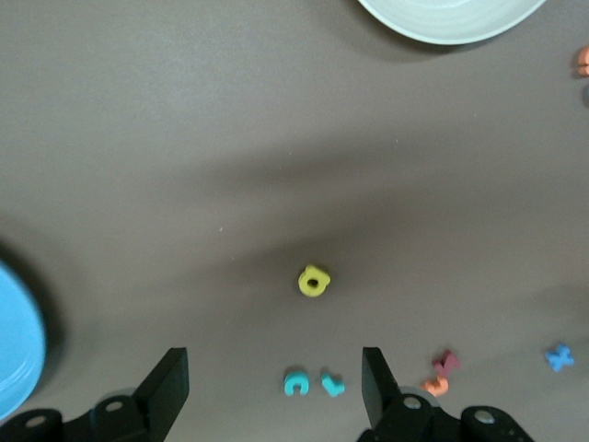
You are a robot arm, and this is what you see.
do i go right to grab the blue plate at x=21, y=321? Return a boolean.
false
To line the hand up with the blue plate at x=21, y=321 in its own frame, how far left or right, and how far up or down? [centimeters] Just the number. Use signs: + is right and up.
[-22.3, -3.1]
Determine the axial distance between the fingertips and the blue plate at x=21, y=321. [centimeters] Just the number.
13.2
